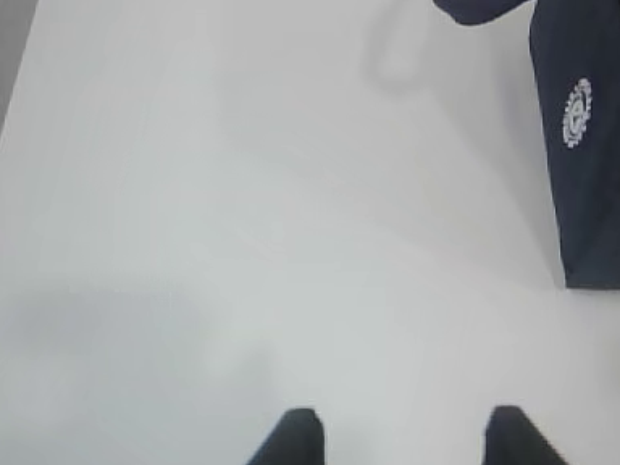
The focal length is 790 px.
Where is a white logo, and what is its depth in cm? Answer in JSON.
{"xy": [577, 107], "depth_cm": 38.9}
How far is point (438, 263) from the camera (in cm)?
42.7
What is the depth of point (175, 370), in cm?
39.8
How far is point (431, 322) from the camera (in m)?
0.40
